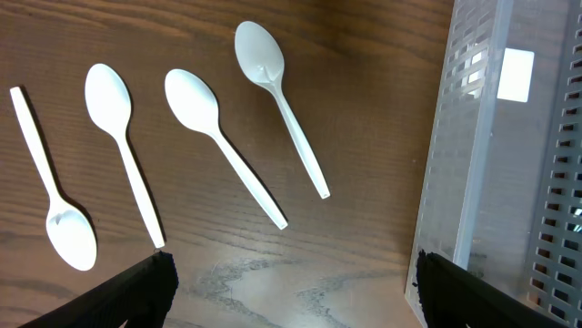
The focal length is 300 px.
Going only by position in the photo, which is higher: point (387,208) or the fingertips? point (387,208)
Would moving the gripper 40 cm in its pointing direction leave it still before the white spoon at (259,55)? no
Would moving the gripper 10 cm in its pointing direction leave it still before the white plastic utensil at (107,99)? yes
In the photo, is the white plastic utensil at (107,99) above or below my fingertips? above
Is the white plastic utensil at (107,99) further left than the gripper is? yes
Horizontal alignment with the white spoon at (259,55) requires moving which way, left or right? left
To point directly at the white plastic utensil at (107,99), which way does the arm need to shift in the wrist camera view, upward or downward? up
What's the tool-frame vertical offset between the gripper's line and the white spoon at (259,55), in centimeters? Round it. up 4
